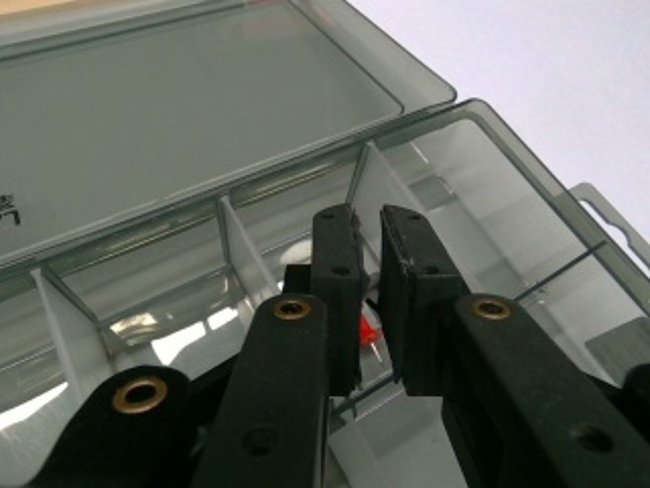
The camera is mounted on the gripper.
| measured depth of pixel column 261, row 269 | 11.2 centimeters. |
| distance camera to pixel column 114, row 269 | 14.6 centimeters. |
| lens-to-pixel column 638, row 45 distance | 25.1 centimeters. |
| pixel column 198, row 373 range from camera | 13.6 centimeters. |
